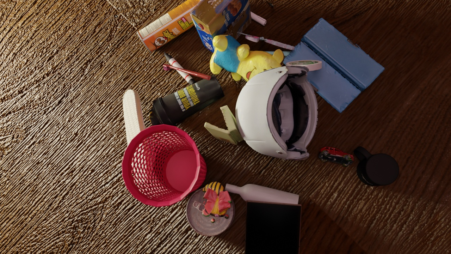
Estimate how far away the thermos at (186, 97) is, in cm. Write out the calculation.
Opposite edges: (150, 119), (221, 88)
Physical span across the line of sight ≈ 22.8 cm
Span in the image = sqrt((221 - 150)^2 + (119 - 88)^2) = 77 px
Focal length ≈ 320 px
Distance = focal length * physical span / span in the image = 320 * 22.8 / 77 = 94.8 cm
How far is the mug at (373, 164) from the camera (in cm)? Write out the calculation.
Opposite edges: (356, 167), (399, 167)
Physical span across the line of sight ≈ 10.9 cm
Span in the image = 399 - 356 = 43 px
Distance = focal length * physical span / span in the image = 320 * 10.9 / 43 = 81.1 cm
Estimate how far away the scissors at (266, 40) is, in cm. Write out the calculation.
Opposite edges: (238, 34), (294, 46)
Physical span across the line of sight ≈ 16.0 cm
Span in the image = sqrt((294 - 238)^2 + (46 - 34)^2) = 57 px
Distance = focal length * physical span / span in the image = 320 * 16.0 / 57 = 89.8 cm
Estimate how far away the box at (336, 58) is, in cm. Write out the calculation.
Opposite edges: (302, 36), (363, 90)
Physical span across the line of sight ≈ 23.0 cm
Span in the image = sqrt((363 - 302)^2 + (90 - 36)^2) = 81 px
Distance = focal length * physical span / span in the image = 320 * 23.0 / 81 = 90.9 cm
